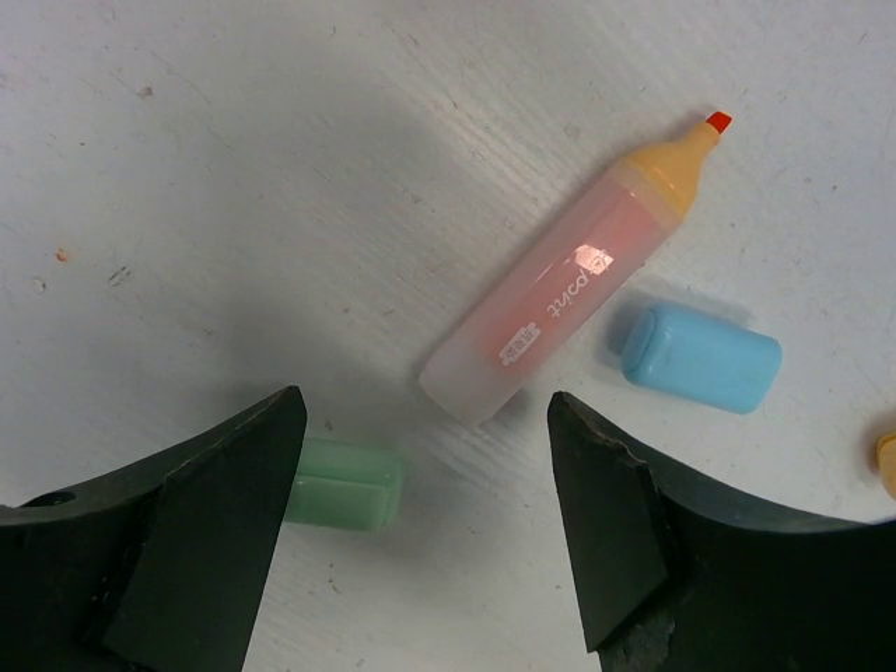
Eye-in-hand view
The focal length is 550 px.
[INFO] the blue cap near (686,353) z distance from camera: 144mm.
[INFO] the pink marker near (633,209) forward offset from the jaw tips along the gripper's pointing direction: 30mm.
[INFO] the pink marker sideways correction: Right 52mm.
